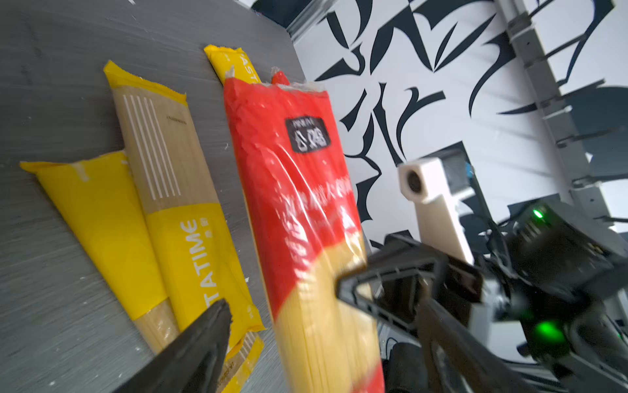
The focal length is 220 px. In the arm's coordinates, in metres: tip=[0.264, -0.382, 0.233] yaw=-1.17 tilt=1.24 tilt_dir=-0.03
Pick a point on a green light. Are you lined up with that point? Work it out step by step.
Green light: at (548, 332)
Where the gripper would land if lowered vertically: (151, 331)
Error right in the image ≈ 0.214 m
Error up in the image ≈ -0.006 m
Image right, in the arm's axes = (cos(yaw), sin(yaw)) = (cos(-1.17), sin(-1.17)) = (0.390, -0.921)
Image up, in the arm's axes = (-sin(yaw), cos(yaw)) = (0.921, 0.390)
Move = error right · image right + error up · image up = 0.214 · (0.390, -0.921) + (-0.006) · (0.921, 0.390) = (0.078, -0.199) m
Target = tip + move = (0.264, -0.382) + (0.078, -0.199) = (0.342, -0.581) m
Length of the move = √(0.078² + (-0.199)²) = 0.214 m
Lined up (within 0.02 m)? 0.214 ≥ 0.02, so no
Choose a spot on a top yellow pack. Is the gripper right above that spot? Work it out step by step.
Top yellow pack: at (225, 58)
Where the gripper would land if lowered vertically: (151, 331)
Error right in the image ≈ -0.028 m (measured parallel to the ground, though from here the point appears right of the landing spot)
Error up in the image ≈ 0.367 m
Image right, in the arm's axes = (cos(yaw), sin(yaw)) = (cos(-1.17), sin(-1.17)) = (0.390, -0.921)
Image up, in the arm's axes = (-sin(yaw), cos(yaw)) = (0.921, 0.390)
Move = error right · image right + error up · image up = -0.028 · (0.390, -0.921) + 0.367 · (0.921, 0.390) = (0.327, 0.169) m
Target = tip + move = (0.264, -0.382) + (0.327, 0.169) = (0.591, -0.213) m
Length of the move = √(0.327² + 0.169²) = 0.368 m
Lined up (within 0.02 m)? 0.368 ≥ 0.02, so no
